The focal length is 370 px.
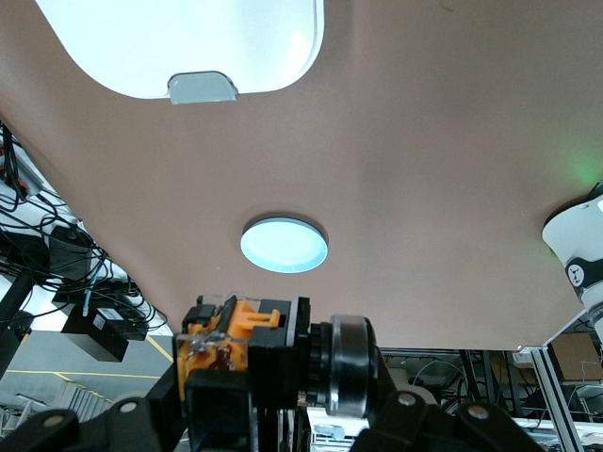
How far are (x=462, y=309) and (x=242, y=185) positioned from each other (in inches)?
27.78

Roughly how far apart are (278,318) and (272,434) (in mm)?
38

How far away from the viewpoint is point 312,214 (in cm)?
72.0

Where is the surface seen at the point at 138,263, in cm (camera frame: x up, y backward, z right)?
(-9.0, -91.1, -41.3)

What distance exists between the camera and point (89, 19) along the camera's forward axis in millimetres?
308

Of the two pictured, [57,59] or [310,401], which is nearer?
[310,401]

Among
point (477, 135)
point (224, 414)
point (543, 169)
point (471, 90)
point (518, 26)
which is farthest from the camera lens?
point (543, 169)

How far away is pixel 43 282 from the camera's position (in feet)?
3.074

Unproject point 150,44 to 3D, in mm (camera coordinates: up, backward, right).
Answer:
(162, -321, -136)

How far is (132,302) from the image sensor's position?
3.564ft

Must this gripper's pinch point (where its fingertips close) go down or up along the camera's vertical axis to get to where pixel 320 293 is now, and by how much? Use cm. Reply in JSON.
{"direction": "down", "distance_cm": 11.6}

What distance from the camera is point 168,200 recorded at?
71.5cm

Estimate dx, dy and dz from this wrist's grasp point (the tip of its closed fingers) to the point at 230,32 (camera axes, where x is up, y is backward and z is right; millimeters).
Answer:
(226, -145, -52)

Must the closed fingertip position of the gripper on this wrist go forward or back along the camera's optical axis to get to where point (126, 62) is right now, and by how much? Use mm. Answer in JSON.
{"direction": "forward", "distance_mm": 171}

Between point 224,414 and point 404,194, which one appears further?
point 404,194

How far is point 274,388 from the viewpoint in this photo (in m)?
0.116

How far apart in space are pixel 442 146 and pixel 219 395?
21.78 inches

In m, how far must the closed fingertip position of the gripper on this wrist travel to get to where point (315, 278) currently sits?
0.754

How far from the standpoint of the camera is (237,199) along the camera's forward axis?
0.702m

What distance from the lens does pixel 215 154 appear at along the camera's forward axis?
2.022 feet

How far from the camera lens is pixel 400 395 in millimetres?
112

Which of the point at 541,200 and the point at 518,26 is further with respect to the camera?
the point at 541,200

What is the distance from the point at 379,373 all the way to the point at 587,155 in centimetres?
63.3

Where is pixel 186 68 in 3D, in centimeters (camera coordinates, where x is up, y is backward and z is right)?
(14.8, -33.6, -10.9)

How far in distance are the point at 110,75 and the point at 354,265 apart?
637 millimetres

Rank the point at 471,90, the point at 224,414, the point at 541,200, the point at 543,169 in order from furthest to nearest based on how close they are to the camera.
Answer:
1. the point at 541,200
2. the point at 543,169
3. the point at 471,90
4. the point at 224,414

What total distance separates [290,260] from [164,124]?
403 mm
